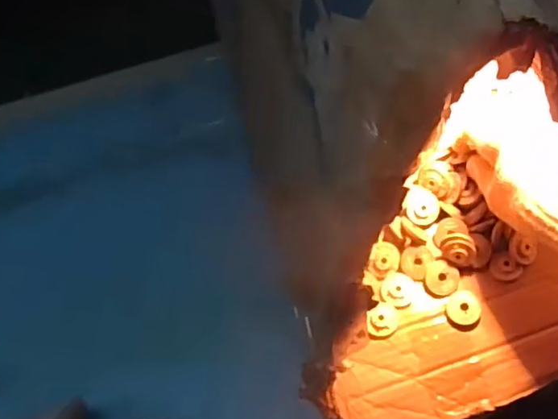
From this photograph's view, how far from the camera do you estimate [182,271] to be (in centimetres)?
70.2

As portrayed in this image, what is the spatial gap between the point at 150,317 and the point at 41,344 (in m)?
0.102

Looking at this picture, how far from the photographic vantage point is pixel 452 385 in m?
0.437

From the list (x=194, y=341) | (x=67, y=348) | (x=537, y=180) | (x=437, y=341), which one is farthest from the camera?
(x=194, y=341)

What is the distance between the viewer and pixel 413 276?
18.70 inches

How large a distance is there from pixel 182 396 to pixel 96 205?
0.693 feet

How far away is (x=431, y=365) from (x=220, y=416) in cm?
29.9

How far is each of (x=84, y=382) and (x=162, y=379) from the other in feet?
0.242

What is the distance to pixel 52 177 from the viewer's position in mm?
656

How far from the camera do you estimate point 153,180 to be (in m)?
0.699

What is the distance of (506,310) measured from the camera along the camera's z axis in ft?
1.613

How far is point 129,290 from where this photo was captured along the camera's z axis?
2.209 ft

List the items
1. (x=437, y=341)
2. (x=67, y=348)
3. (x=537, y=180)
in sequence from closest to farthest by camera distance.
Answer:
(x=437, y=341)
(x=537, y=180)
(x=67, y=348)

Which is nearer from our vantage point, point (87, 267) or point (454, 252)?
point (454, 252)

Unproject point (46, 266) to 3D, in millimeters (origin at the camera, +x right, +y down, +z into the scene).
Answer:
(-205, 54, 636)

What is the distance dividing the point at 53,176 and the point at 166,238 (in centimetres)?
12.2

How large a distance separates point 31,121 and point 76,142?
4.4cm

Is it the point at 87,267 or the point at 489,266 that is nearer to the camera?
the point at 489,266

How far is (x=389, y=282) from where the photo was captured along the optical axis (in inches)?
18.70

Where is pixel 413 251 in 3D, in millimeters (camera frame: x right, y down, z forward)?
(110, 35, 479)

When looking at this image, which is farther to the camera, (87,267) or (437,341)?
(87,267)

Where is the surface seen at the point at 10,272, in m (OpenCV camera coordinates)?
(-0.233, 0.058, 0.630)

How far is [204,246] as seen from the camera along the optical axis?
2.331 ft
